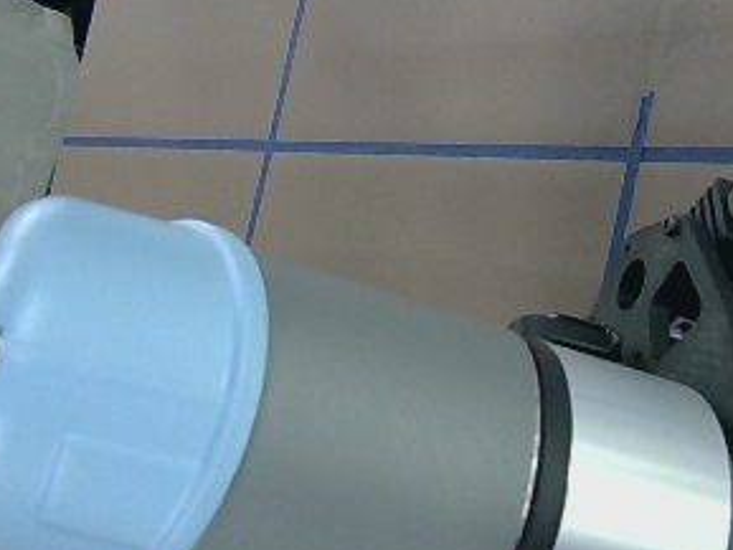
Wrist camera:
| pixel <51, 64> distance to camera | 195.9 centimeters. |
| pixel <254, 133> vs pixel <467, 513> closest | Pixel <467, 513>. |
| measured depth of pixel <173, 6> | 124.0 centimeters. |
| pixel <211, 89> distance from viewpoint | 115.1 centimeters. |
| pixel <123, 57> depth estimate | 130.4 centimeters. |
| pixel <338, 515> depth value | 22.8 centimeters. |
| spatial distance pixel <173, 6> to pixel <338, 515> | 107.9 centimeters. |
